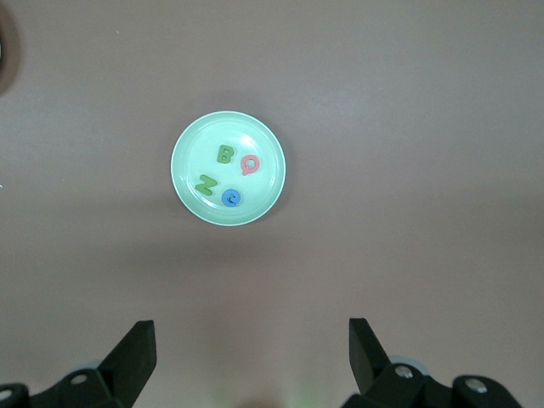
Between the green plate @ 191,152 and the spot at 239,184, how far is it? Roughly is fine.
101 mm

How far is the spot at 240,376 from the spot at 276,28? Roughly is fine.
663 mm

From the spot at 443,342, how far is the spot at 86,234? Roughly is fine.
727 mm

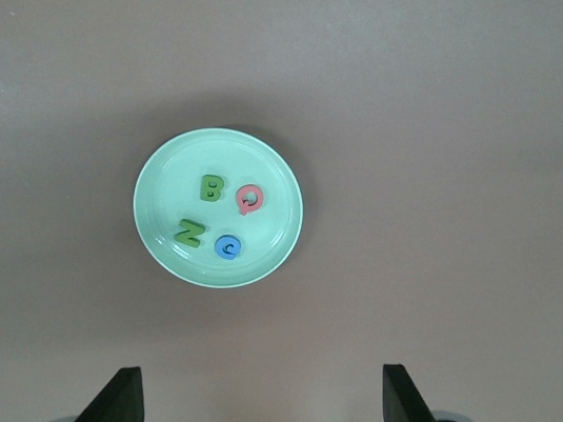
Between the spot at 316,392 and the spot at 326,66, how far is it? Roughly is fine.
455 mm

How far is the green plate @ 215,149 from the spot at 247,29? Roughly is fine.
135 mm

From the spot at 286,380, how far is the spot at 372,260? Roughly is fine.
224 mm

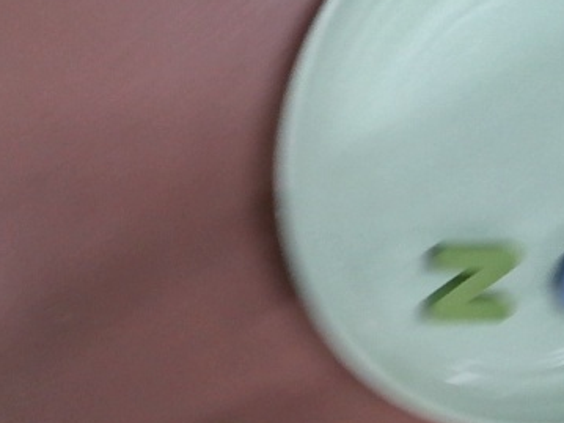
Between the spot at 60,142 and the spot at 435,335, how far is it? Roughly is fine.
155 mm

How far is the spot at 143,123 from the pale green plate @ 483,80? Roughly is fine.
118 mm

From the spot at 424,258, how far is the spot at 266,109? Roughly is fine.
80 mm

